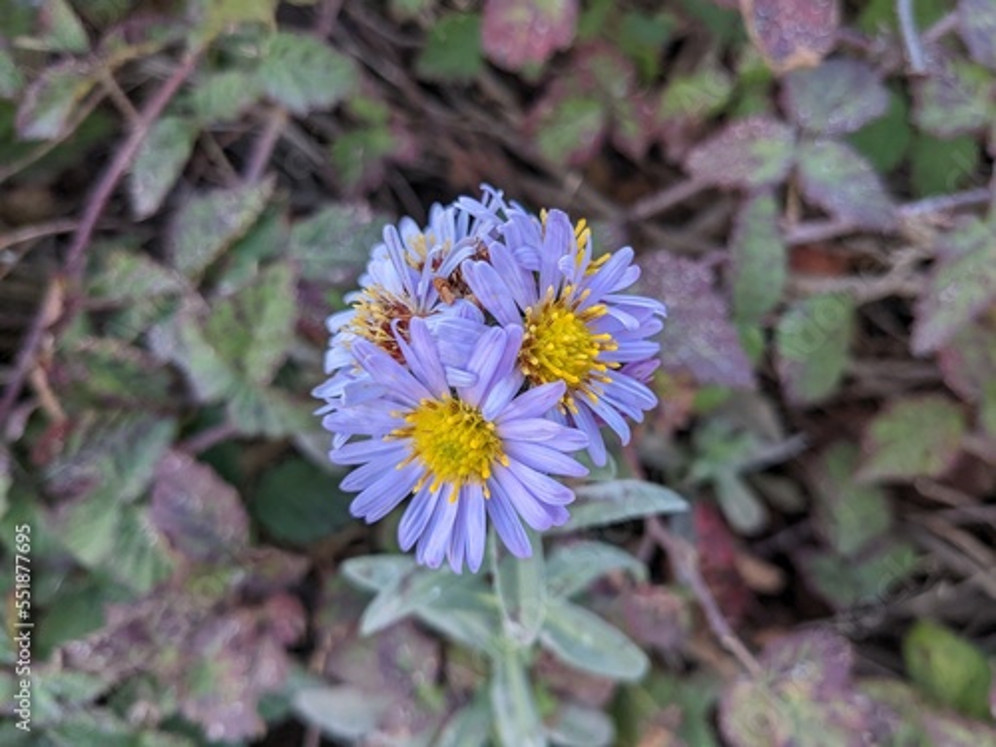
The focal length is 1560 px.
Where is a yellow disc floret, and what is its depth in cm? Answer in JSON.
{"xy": [566, 343], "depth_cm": 16.1}
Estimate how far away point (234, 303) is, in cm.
20.5
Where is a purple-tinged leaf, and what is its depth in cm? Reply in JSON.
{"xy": [696, 323], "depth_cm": 20.2}
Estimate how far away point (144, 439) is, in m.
0.216
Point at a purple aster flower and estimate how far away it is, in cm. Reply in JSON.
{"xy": [457, 447], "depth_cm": 16.2}
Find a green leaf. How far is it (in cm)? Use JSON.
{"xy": [620, 502], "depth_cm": 18.6}
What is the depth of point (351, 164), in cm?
22.5
